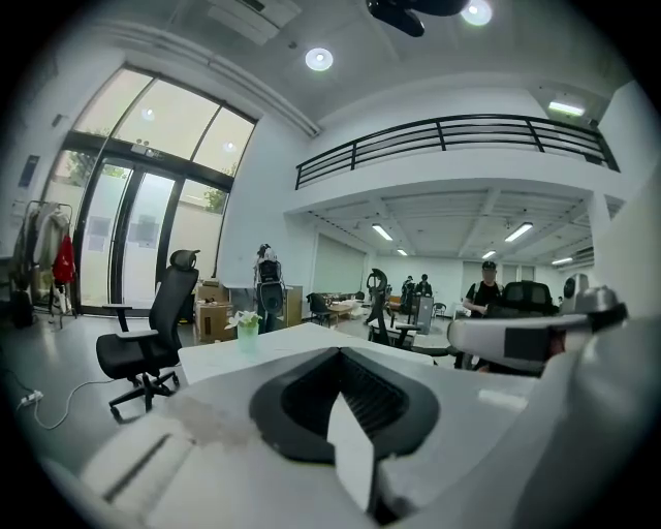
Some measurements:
**The cup at [245, 329] and the spot at pixel [282, 260]: how much farther off is the second one?
(A) 1.34 m
(B) 2.84 m**
B

**Quick check: how far is the spot at pixel [234, 249] from the cup at [245, 329]?
(A) 2.64 m
(B) 12.57 m
(C) 5.77 m**
A

**Determine the distance from the spot at pixel [282, 260] to the spot at pixel [291, 197].
(A) 0.65 m
(B) 1.38 m**
B

**For my depth test, please say which of the spot at pixel [385, 134] and the spot at pixel [399, 232] is the farther object.
(A) the spot at pixel [385, 134]
(B) the spot at pixel [399, 232]**
B

**How far from the camera would you say the spot at pixel [221, 225] is?
(A) 4.19 m
(B) 2.48 m**
B

